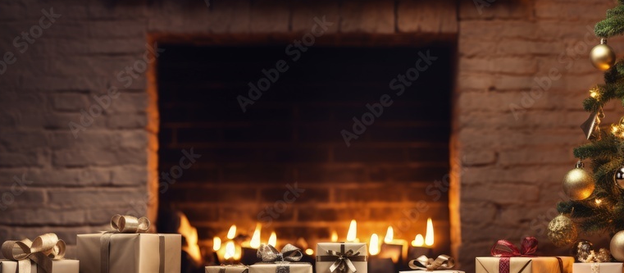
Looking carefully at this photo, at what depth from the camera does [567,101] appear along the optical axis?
11.9 feet

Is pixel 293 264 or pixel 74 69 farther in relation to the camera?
pixel 74 69

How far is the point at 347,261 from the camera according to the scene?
309cm

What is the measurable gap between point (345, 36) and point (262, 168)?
2.49 feet

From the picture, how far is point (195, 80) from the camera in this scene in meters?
3.98

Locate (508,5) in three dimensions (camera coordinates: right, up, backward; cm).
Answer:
(86, 58, -365)

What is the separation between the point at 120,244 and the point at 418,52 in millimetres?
1700

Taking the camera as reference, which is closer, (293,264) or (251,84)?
(293,264)

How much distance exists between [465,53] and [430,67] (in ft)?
1.13

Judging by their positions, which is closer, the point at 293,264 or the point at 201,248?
the point at 293,264

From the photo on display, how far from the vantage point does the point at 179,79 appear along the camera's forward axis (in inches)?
156

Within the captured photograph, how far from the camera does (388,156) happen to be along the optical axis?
3.95 m

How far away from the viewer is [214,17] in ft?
12.1

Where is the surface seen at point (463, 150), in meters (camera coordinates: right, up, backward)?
(0.66, -0.06, -3.61)

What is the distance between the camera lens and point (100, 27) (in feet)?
12.2

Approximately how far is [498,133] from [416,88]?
1.68 ft

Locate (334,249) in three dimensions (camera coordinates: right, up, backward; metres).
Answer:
(0.08, -0.42, -3.09)

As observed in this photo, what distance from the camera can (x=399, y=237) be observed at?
3877mm

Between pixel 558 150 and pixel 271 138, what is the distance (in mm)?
1319

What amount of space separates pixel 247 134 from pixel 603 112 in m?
1.61

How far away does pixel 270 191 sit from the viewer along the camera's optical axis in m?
3.95
